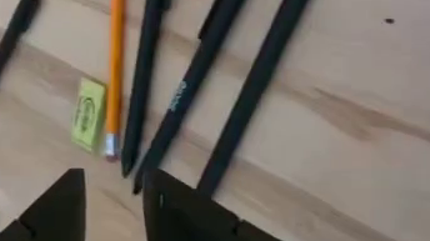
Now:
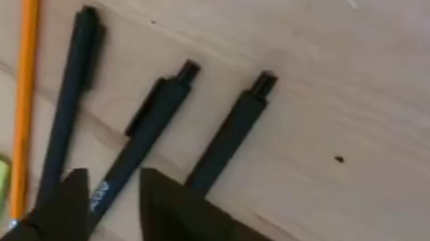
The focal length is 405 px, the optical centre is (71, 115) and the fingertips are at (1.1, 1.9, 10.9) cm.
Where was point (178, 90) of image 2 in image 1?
out of view
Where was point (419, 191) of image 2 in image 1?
out of view
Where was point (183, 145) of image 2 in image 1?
[247, 40]
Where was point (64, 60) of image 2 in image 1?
out of view
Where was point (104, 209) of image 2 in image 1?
[183, 107]
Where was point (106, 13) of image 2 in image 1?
out of view
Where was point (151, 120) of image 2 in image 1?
[217, 21]
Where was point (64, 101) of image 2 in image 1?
[147, 23]
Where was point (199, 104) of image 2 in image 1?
out of view
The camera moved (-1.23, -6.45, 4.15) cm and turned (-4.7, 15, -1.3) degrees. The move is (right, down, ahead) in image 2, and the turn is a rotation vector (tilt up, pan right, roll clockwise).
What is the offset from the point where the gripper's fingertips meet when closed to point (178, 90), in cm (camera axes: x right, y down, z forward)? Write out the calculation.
In image 1: out of view, so can't triangulate
Estimated depth ≈ 15.6 cm
Right of the camera = (x - centre x) × depth / focal length = (178 - 71) × 15.6 / 405 = 4.1 cm
Down from the camera = (y - centre y) × depth / focal length = (90 - 115) × 15.6 / 405 = -1.0 cm
Offset = (right, down, depth) - fingertips = (4.1, -1.0, 15.6) - (1.1, 1.9, 10.9) = (3.0, -2.9, 4.7) cm
Between the fingers? no
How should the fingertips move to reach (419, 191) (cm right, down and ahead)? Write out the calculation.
In image 1: out of view, so can't triangulate
Estimated depth ≈ 13.2 cm
Right of the camera ≈ 11.5 cm
Down from the camera ≈ 2.5 cm
Offset = (right, down, depth) - fingertips = (11.5, 2.5, 13.2) - (1.1, 1.9, 10.9) = (10.4, 0.6, 2.3) cm
Between the fingers? no
